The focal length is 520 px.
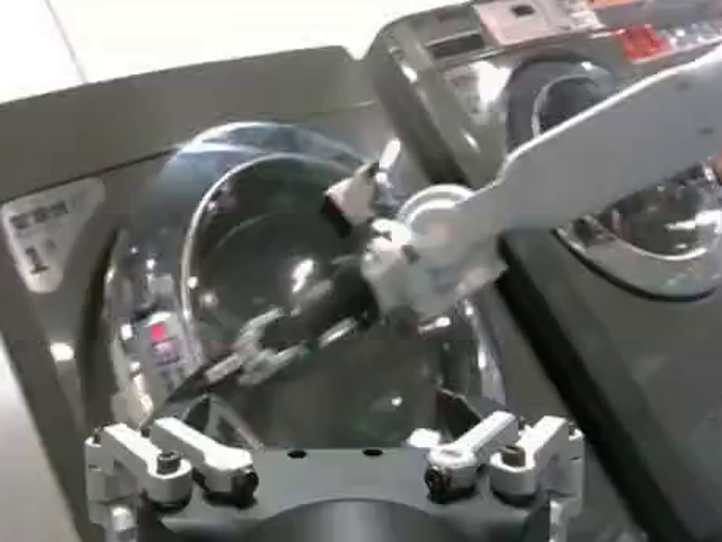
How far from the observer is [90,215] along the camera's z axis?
2.015ft

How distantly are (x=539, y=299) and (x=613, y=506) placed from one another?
0.326 metres

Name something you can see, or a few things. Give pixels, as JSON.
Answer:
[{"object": "door", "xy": [274, 223]}]

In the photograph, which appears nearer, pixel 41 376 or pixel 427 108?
pixel 41 376

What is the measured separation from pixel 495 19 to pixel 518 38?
0.066 meters

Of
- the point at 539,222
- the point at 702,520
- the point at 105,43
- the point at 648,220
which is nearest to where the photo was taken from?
the point at 539,222

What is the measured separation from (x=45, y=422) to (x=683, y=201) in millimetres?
1247

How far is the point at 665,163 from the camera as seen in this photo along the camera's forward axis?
43.9 cm

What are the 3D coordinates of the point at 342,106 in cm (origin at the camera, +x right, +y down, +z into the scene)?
(-3.5, -27.8, 88.8)

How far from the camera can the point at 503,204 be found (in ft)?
1.551

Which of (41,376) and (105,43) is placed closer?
(41,376)

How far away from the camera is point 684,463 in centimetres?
84.9

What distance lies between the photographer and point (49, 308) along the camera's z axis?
558 mm

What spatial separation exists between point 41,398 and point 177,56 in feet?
5.623

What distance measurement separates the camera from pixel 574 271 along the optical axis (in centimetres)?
93.0

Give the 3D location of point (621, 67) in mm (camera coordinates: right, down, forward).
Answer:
(607, -479, 1307)

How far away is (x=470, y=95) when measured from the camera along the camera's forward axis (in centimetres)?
100.8

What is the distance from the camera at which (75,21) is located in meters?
1.768
